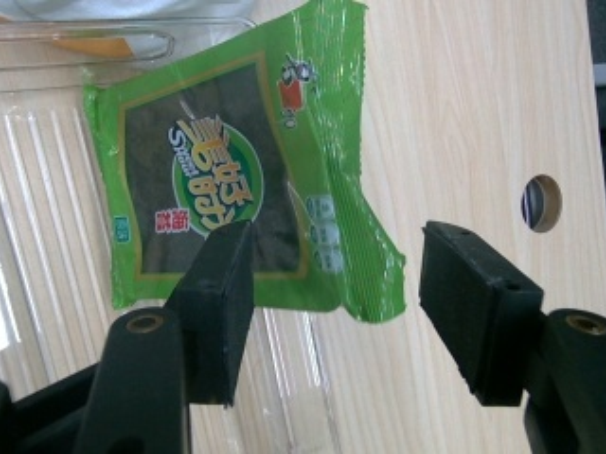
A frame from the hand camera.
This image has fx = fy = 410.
Prompt: How far off is the spot at (x=409, y=67) from whoever took this picture? (Unit: m)
Response: 0.290 m

Prompt: Find out if the spot at (x=201, y=188) is farther than 0.4 m from the camera
Response: No

Prompt: distance camera the spot at (x=362, y=373)
(Unit: m)
Response: 0.288 m

Prompt: Find the distance between the spot at (x=59, y=184) and the camera. (Unit: m)
Response: 0.214 m

Prompt: How much greater is the camera distance to the spot at (x=499, y=101) than to the spot at (x=514, y=320)? (Unit: m)
Response: 0.250 m

Prompt: How far away from the viewer does the spot at (x=241, y=173) sit? (Unit: m)
Response: 0.168 m

Prompt: Give me the direct distance from the spot at (x=201, y=188) to the spot at (x=409, y=67). (Unit: m)
Response: 0.189 m

